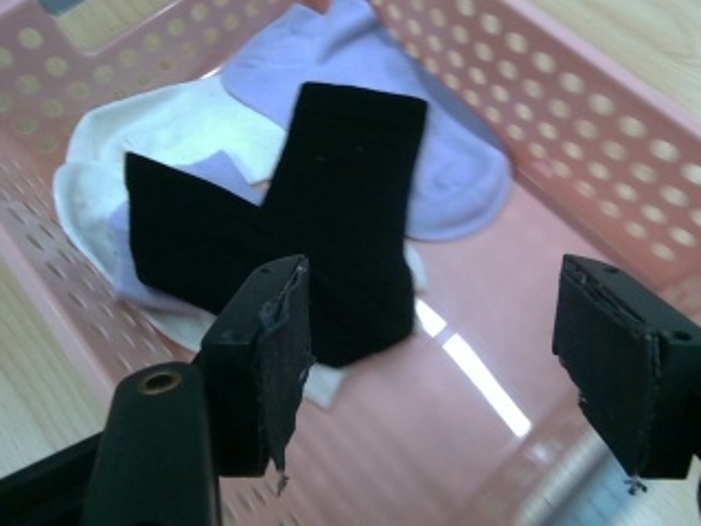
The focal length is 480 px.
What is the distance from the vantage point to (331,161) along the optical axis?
250 millimetres

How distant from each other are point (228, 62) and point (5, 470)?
236mm

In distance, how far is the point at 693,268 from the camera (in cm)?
19.3

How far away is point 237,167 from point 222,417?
206 mm

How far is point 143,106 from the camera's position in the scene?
276 mm

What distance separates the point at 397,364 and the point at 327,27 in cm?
19.3

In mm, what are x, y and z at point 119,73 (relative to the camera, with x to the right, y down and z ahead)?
(-120, -99, 258)

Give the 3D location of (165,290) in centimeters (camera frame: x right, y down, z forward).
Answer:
(-7.7, 1.2, 20.8)

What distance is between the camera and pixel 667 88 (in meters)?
0.261

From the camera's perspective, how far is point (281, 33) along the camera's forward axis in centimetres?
28.9

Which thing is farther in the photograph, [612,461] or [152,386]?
[612,461]

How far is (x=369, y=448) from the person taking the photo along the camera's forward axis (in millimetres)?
210

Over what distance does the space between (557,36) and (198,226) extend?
0.557 feet

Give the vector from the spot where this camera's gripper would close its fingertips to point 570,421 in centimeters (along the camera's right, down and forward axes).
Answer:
(7.1, 5.9, 7.6)

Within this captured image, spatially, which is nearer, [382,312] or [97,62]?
[382,312]

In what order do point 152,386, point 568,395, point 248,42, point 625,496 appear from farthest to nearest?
point 248,42 > point 568,395 > point 625,496 > point 152,386

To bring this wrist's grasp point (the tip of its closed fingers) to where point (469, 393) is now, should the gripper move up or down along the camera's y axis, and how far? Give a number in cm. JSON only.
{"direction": "down", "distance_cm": 5.3}

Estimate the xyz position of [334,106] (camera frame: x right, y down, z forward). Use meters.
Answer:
(-0.008, -0.084, 0.258)

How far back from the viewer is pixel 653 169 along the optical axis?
0.182 meters

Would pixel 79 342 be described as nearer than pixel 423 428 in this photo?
Yes

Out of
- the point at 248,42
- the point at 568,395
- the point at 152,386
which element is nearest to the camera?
the point at 152,386

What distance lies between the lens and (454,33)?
0.223 m

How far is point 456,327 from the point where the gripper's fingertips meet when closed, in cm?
12.0

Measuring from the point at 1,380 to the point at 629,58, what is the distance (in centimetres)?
38.1

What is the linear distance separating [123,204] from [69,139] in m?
0.052

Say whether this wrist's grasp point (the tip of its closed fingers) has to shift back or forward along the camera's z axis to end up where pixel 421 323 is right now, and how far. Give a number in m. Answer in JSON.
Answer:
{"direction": "forward", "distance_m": 0.115}

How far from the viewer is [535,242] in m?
0.234
